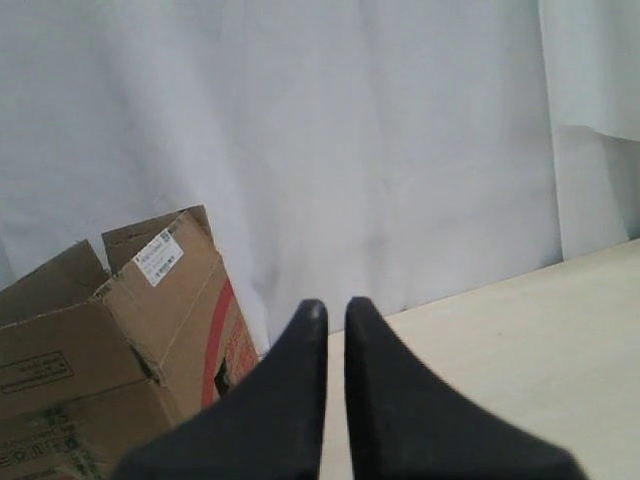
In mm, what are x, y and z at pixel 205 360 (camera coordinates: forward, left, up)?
(431, 99, -103)

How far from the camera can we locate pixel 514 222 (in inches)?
28.01

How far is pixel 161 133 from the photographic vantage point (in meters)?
0.624

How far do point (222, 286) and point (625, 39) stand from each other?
0.596 metres

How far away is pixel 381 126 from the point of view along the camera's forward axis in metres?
0.653

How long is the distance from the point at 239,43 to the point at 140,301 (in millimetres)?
381

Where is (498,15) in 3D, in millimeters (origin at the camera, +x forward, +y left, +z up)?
(630, -228, 289)

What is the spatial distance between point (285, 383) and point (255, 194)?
59.5cm

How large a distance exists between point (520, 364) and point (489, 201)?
0.810 ft

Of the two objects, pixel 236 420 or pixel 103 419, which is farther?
pixel 103 419

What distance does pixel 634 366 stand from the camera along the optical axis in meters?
0.488

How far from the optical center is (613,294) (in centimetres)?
61.9

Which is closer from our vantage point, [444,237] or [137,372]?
[137,372]

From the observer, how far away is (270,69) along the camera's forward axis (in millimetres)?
619

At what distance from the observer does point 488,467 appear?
53 millimetres

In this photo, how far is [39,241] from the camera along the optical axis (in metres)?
0.649

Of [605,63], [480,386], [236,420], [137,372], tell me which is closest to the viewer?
[236,420]

